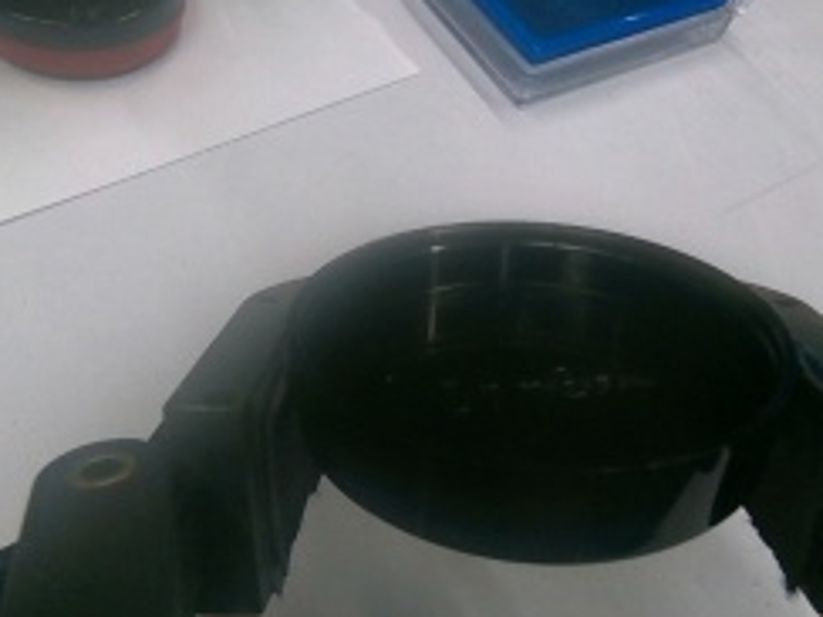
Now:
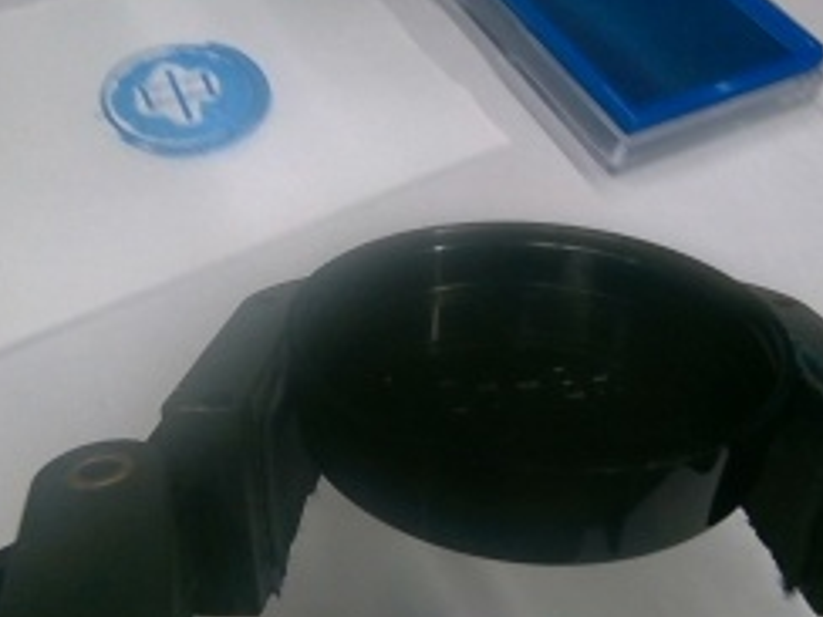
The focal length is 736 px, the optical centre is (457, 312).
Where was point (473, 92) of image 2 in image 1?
[384, 26]
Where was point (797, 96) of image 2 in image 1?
[705, 32]
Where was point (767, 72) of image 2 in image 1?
[676, 7]
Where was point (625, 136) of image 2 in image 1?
[531, 69]
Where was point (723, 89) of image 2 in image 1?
[631, 24]
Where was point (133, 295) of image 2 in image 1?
[29, 220]
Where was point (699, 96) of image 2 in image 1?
[606, 28]
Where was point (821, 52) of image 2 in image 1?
out of view
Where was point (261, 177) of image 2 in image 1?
[164, 106]
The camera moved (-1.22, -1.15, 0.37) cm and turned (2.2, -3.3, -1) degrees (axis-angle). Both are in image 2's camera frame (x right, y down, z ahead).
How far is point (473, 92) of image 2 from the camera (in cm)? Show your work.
Same point in image 1: (384, 26)
Lens distortion: small
Without the rotation = (384, 26) rotated by (-2.2, 3.3, 1) degrees = (432, 58)
Disparity in x = 432 - 473 = -41 px
Pixels from centre = 432 - 457 = -25 px
Depth = (focal length × move right - pixels from centre × move ahead) / disparity = (736 × (-1.22) - (-25) × 0.37) / (-41) = (-897.92 - (-9.25)) / (-41) = -888.67 / (-41) = 21.7 cm
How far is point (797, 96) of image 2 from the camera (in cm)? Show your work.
Same point in image 1: (705, 32)
Lens distortion: small
Without the rotation = (705, 32) rotated by (-2.2, 3.3, 1) degrees = (754, 63)
Disparity in x = 754 - 797 = -43 px
Pixels from centre = 754 - 457 = 297 px
Depth = (focal length × move right - pixels from centre × move ahead) / disparity = (736 × (-1.22) - 297 × 0.37) / (-43) = (-897.92 - 109.89) / (-43) = -1007.81 / (-43) = 23.4 cm
